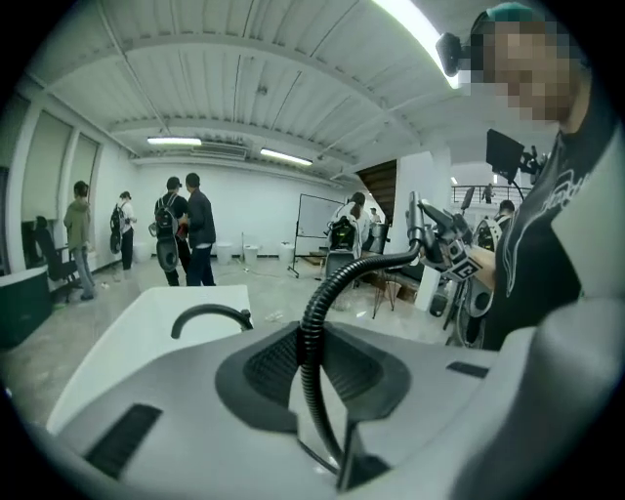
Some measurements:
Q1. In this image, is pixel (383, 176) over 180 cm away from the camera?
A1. Yes

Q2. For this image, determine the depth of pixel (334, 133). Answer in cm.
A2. Pixel (334, 133) sits about 231.0 cm away.

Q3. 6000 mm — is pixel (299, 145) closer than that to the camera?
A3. Yes

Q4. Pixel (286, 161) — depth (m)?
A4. 3.690 m.

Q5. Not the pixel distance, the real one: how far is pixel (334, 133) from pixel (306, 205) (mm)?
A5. About 1524 mm, straight-line.

